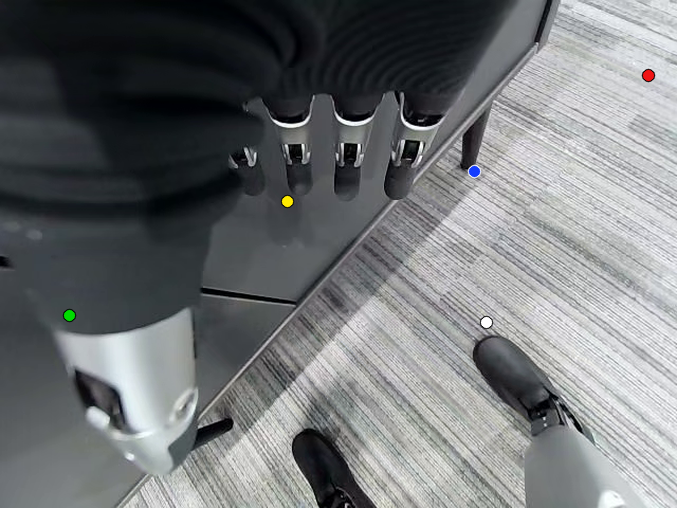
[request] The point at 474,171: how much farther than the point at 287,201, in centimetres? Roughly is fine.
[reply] The additional distance from the camera to the point at 474,171, beyond the point at 287,201, is 35 cm.
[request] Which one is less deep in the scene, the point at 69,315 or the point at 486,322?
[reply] From the camera's viewpoint, the closer of the point at 69,315 and the point at 486,322 is the point at 69,315.
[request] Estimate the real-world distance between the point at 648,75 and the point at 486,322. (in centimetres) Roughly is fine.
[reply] distance from the point at 648,75 to the point at 486,322 is roughly 49 cm
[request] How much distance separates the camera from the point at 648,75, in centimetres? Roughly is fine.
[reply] The point at 648,75 lies at roughly 54 cm from the camera.
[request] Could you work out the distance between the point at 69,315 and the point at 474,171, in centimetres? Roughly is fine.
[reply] Taking depth into account, the point at 69,315 and the point at 474,171 are 65 cm apart.
